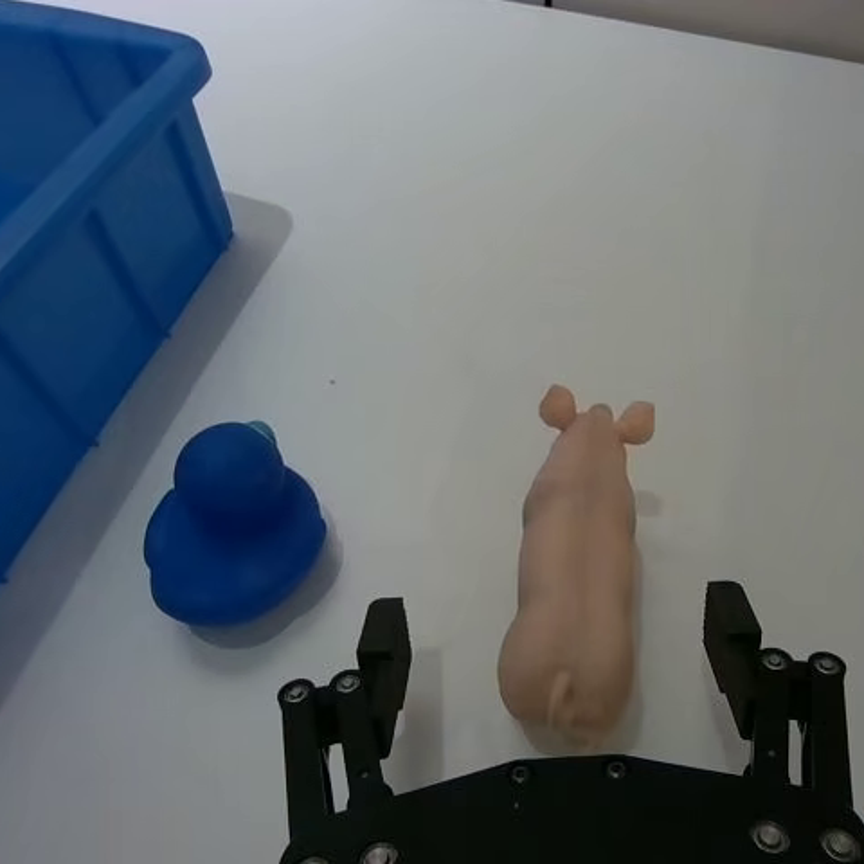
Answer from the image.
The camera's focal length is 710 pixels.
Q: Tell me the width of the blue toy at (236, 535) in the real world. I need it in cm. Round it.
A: 4 cm
